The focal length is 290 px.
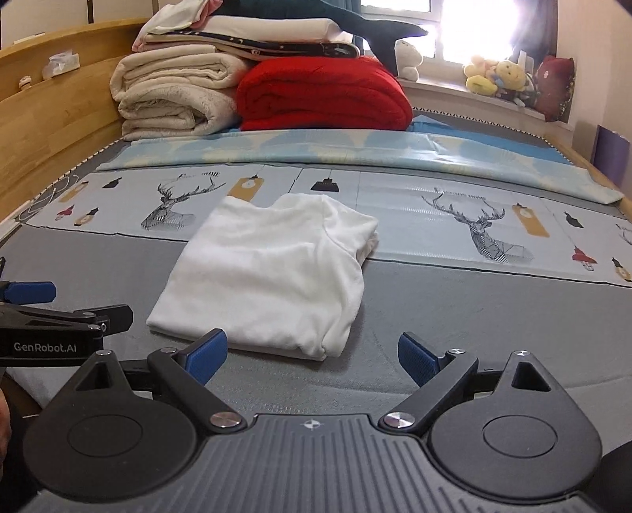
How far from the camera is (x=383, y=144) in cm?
79.6

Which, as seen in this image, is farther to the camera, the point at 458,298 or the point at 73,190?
the point at 73,190

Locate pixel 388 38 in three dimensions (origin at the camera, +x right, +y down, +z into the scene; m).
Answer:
(0.272, -0.807, 0.802)

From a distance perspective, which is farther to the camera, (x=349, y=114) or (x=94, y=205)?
(x=349, y=114)

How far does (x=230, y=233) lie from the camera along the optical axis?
41.6 centimetres

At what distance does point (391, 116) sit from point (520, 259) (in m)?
0.628

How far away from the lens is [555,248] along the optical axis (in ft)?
1.451

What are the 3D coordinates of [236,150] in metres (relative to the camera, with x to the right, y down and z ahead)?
(-0.216, -0.329, 0.783)

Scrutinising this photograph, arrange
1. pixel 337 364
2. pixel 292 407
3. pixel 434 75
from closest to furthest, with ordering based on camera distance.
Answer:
1. pixel 292 407
2. pixel 337 364
3. pixel 434 75

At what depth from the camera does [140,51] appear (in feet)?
2.693

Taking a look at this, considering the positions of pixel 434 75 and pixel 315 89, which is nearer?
pixel 315 89

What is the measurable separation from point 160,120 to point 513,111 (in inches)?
62.38

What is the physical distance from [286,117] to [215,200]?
19.50 inches

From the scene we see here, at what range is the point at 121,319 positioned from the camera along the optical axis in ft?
0.600

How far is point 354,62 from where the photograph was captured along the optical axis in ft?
2.616

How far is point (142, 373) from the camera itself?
0.081 metres

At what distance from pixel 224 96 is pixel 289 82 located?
253mm

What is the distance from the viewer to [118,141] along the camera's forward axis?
103.2 cm

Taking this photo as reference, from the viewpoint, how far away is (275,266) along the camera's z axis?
1.156 feet

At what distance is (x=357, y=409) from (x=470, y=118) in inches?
55.94

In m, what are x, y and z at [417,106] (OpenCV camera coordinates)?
(0.500, -0.754, 1.202)

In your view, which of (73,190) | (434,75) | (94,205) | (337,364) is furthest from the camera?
(434,75)

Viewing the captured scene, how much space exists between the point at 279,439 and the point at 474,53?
1797 millimetres
